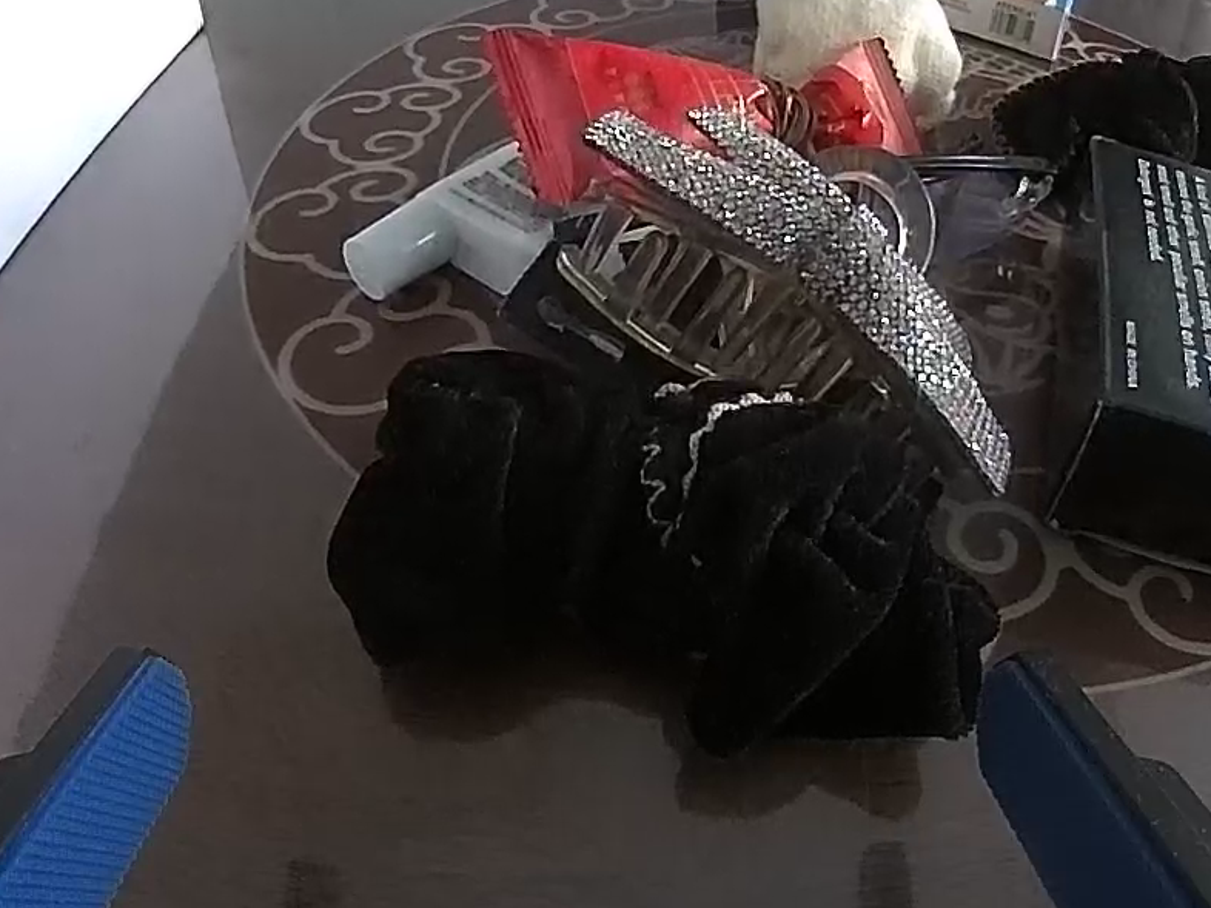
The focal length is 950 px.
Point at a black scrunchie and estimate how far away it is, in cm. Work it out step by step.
Pixel: (660, 532)
Endpoints: (338, 518), (981, 597)
Span in the image = √((981 − 338)² + (597 − 518)²) = 648 px
Real span ≈ 9.4 cm
Distance from the camera = focal length × real span ÷ span in the image = 950 × 9.4 ÷ 648 = 13.8 cm
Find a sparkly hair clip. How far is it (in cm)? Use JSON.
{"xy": [798, 256], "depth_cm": 14.4}
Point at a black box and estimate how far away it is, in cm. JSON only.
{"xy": [1199, 363], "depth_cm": 14.4}
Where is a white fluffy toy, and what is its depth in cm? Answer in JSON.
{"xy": [868, 17], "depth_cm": 24.6}
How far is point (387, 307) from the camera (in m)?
0.218
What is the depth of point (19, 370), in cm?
21.0
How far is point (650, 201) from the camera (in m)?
0.150
